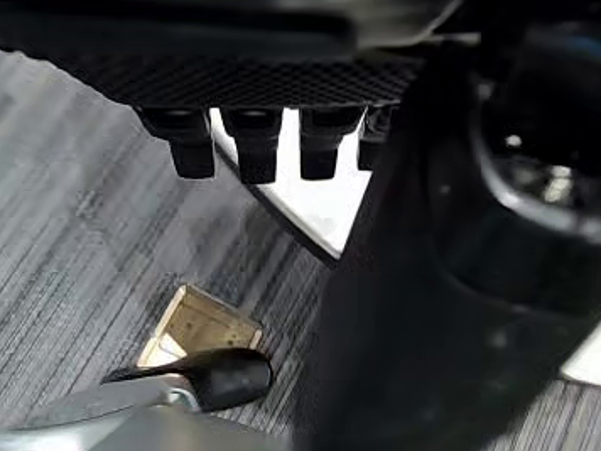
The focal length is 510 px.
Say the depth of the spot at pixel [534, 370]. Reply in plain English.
The camera sees the spot at pixel [534, 370] at a depth of 65 mm.
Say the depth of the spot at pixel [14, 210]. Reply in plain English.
The camera sees the spot at pixel [14, 210] at a depth of 604 mm.
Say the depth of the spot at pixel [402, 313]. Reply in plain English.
The camera sees the spot at pixel [402, 313] at a depth of 67 mm.
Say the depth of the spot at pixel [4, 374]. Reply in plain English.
The camera sees the spot at pixel [4, 374] at a depth of 555 mm.
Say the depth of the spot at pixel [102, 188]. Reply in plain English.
The camera sees the spot at pixel [102, 188] at a depth of 632 mm.
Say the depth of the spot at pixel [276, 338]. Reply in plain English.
The camera sees the spot at pixel [276, 338] at a depth of 629 mm.
